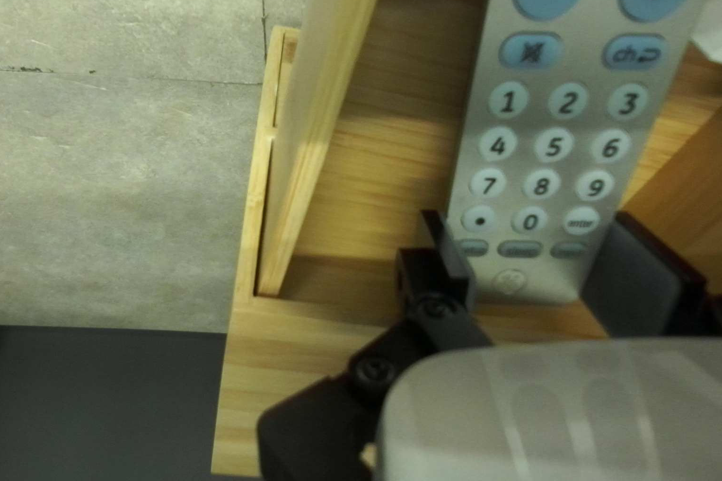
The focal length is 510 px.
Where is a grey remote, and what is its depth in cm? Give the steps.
Location: (547, 165)
Edge pixels: (466, 107), (644, 145)
Size in pixels = sqrt((644 - 466)^2 + (145 - 107)^2) = 182 px
Real size: about 4.8 cm
Distance from the camera = focal length * real size / size in pixels = 510 * 4.8 / 182 = 13.5 cm
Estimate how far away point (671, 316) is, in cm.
12.2
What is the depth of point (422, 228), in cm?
14.9
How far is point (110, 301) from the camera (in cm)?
47.0
